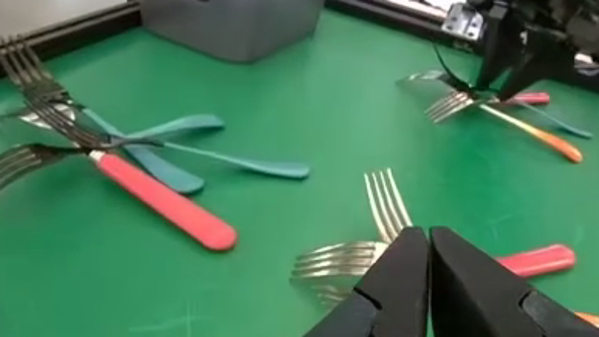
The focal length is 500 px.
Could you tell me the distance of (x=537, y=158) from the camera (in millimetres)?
434

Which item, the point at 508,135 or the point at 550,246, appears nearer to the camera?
the point at 550,246

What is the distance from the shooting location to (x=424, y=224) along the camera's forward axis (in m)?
0.331

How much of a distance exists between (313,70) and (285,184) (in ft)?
0.665

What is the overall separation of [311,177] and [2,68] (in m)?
0.242

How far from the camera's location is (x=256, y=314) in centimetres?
25.6

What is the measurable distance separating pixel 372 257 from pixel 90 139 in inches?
7.35

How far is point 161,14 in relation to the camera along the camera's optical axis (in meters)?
0.506

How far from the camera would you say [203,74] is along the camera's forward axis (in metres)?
0.469

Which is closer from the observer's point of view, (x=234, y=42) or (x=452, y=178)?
(x=452, y=178)

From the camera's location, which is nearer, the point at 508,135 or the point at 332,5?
the point at 508,135

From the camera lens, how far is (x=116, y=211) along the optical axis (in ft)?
1.003

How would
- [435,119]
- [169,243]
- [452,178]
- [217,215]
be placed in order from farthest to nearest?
[435,119] > [452,178] > [217,215] > [169,243]

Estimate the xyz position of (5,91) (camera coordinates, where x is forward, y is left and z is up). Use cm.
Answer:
(39.1, 20.5, 5.5)

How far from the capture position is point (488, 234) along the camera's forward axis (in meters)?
0.333

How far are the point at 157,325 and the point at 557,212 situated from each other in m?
0.295

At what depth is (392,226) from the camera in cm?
31.5

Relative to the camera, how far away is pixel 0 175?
0.292m

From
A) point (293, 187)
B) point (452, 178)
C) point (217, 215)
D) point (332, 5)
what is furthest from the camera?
point (332, 5)

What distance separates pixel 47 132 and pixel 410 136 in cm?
26.8

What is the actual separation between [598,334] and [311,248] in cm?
24.6

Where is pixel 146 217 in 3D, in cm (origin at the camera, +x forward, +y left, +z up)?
(30.4, 8.6, -2.8)

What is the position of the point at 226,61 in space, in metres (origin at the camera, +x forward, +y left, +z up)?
(0.499, 0.068, 0.104)
